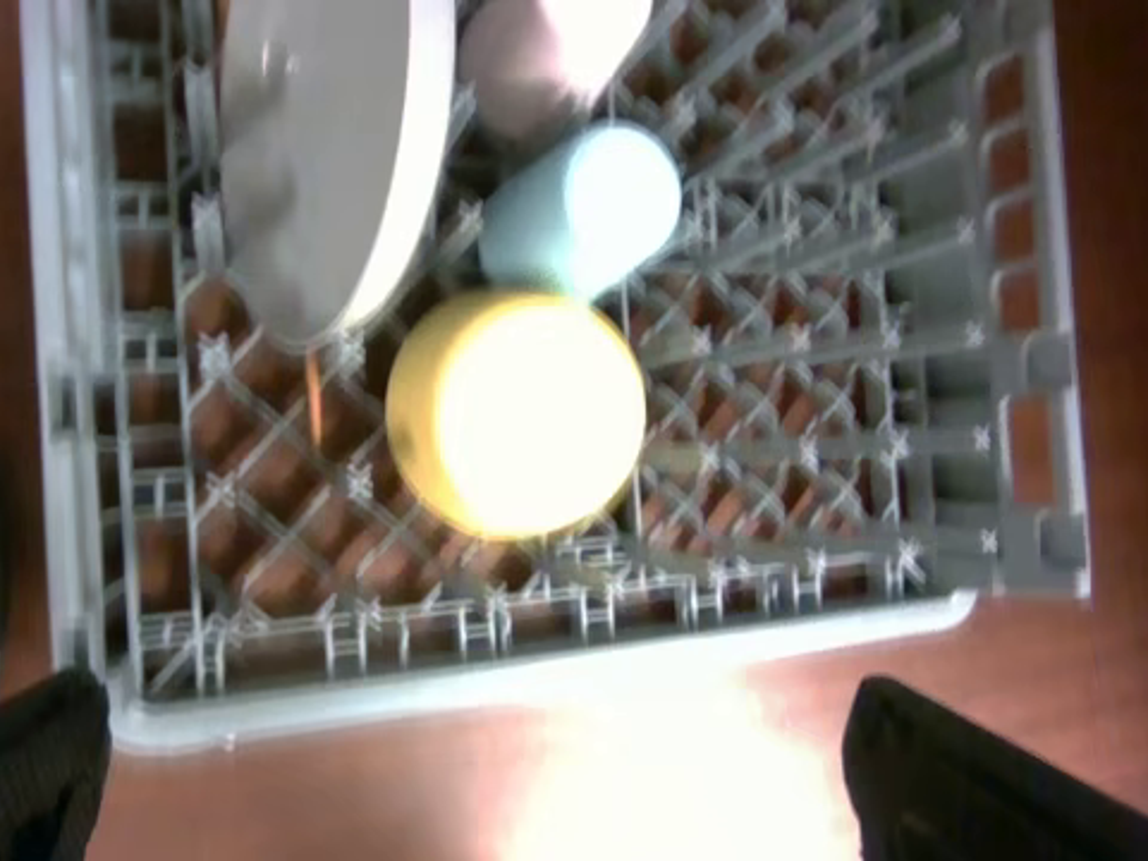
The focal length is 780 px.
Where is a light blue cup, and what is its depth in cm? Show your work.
Position in the image: (579, 209)
Edges: (538, 156), (623, 278)
Span in pixels = sqrt((623 - 538)^2 + (278 - 156)^2) = 149 px
Real span: about 6.7 cm
Depth = focal length * real span / span in pixels = 780 * 6.7 / 149 = 35.1 cm
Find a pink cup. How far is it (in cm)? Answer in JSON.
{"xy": [536, 49], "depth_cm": 34.5}
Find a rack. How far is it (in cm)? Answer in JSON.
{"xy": [910, 479], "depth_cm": 47.6}
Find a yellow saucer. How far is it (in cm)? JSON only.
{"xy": [515, 412], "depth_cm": 33.1}
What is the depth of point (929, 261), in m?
0.469
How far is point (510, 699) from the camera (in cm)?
41.2
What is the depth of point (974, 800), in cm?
7.0
